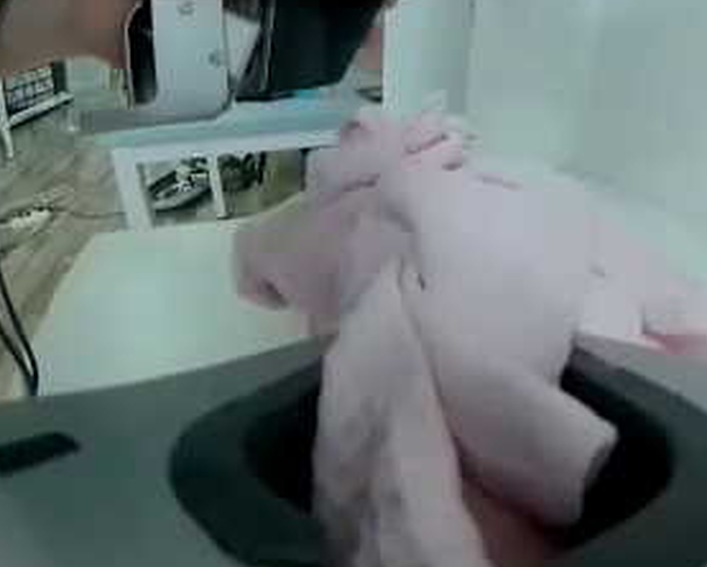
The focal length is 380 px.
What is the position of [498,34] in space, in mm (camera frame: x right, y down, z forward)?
(151, -266, 335)

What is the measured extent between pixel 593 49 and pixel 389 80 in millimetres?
377

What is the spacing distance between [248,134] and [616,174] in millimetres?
698

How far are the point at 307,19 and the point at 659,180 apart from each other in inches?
16.41

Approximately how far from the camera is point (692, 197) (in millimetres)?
304

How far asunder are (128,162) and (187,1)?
0.785 m

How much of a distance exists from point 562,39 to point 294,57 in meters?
0.370

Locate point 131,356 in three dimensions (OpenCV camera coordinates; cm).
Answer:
(-13.8, 5.1, 24.9)

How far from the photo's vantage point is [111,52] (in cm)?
13.6

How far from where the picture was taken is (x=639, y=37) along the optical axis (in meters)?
0.292

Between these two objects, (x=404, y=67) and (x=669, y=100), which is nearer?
(x=669, y=100)

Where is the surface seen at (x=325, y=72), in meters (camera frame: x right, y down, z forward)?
(-0.020, -0.108, 0.186)

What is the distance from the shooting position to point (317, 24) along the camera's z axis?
16.5 centimetres

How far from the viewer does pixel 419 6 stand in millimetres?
439

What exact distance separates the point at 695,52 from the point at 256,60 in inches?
16.17

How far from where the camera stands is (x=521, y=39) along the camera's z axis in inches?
13.45

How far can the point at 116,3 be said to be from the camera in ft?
0.391

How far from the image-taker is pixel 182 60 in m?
0.127

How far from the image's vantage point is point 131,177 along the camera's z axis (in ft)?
2.601
